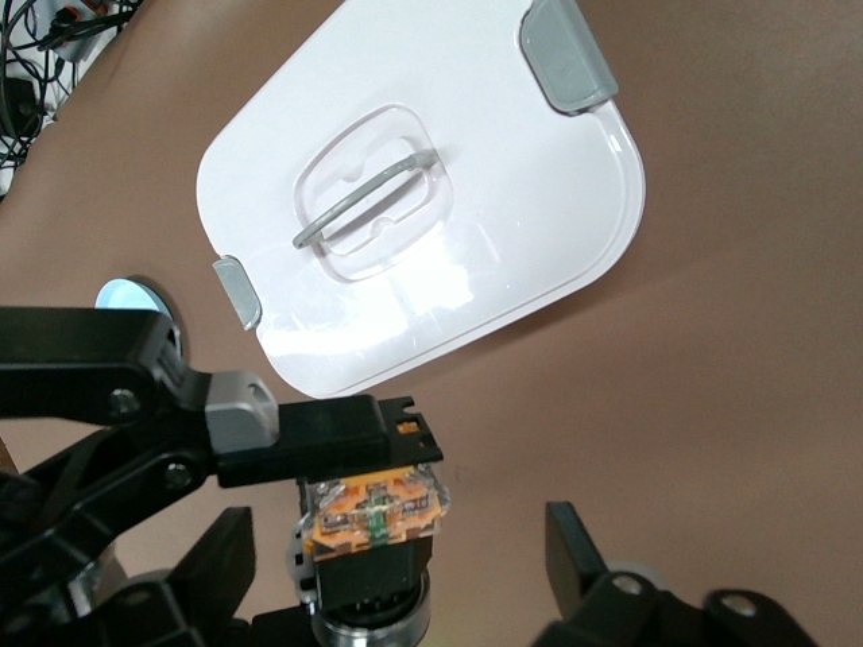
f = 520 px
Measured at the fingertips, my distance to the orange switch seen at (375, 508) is 1.2 centimeters.
